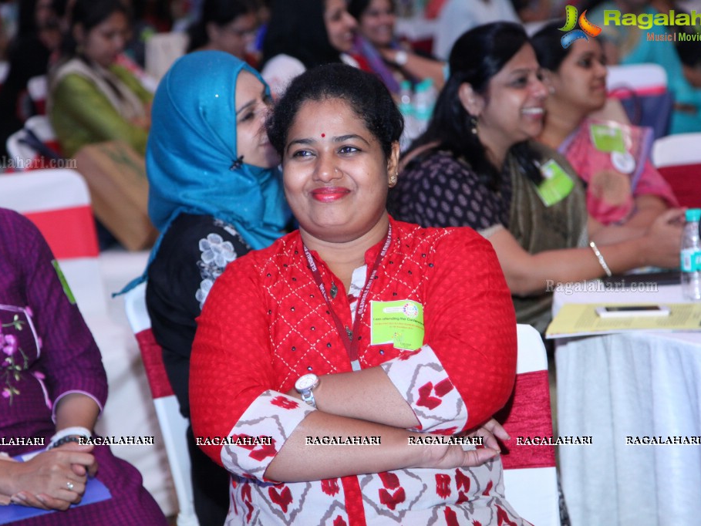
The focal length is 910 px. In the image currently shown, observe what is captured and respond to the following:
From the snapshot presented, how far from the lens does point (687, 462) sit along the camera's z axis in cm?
193

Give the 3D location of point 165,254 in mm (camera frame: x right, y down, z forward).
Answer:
(-420, -20, 2060)

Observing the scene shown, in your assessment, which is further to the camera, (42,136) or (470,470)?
(42,136)

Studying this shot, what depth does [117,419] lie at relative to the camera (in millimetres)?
2849

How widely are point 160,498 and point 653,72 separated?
317 centimetres

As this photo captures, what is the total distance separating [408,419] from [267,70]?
9.15 feet

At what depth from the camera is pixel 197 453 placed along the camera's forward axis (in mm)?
2074

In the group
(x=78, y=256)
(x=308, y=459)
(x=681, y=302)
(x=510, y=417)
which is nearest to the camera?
(x=308, y=459)

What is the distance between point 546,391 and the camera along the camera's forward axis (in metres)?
1.76

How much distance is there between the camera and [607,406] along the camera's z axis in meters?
2.19

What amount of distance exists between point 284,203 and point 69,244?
100 cm

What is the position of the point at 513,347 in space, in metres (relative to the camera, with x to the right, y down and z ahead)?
(0.29, 0.15, 1.61)

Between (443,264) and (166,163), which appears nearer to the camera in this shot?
(443,264)

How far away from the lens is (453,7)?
6.75 metres

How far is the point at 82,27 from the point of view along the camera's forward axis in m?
4.52

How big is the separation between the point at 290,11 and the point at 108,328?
2.00 m

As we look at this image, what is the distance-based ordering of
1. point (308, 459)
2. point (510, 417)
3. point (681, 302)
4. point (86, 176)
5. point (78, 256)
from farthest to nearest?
point (86, 176) > point (78, 256) > point (681, 302) > point (510, 417) > point (308, 459)

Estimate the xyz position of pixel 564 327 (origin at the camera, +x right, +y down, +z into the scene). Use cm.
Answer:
(47, 14, 200)

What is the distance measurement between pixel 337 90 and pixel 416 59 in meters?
3.86

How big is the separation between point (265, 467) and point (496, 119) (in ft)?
5.23

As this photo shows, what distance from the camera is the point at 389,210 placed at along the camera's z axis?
2.27 metres

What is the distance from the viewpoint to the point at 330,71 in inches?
70.4

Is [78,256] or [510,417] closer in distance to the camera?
[510,417]
